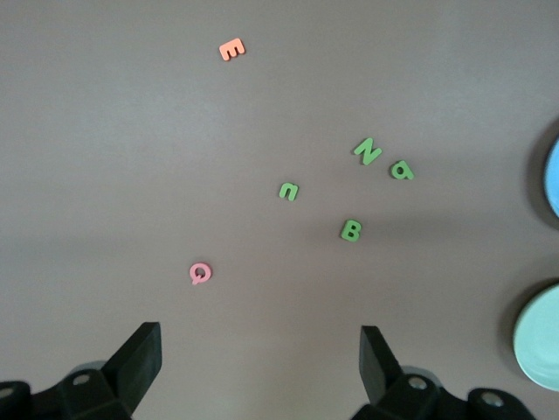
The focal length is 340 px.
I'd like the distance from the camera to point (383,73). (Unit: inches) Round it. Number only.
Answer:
19
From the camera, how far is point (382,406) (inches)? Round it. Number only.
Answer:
4
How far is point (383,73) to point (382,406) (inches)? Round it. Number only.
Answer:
19
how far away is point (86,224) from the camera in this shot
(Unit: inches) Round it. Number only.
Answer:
21
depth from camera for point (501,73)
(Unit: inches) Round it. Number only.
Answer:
19
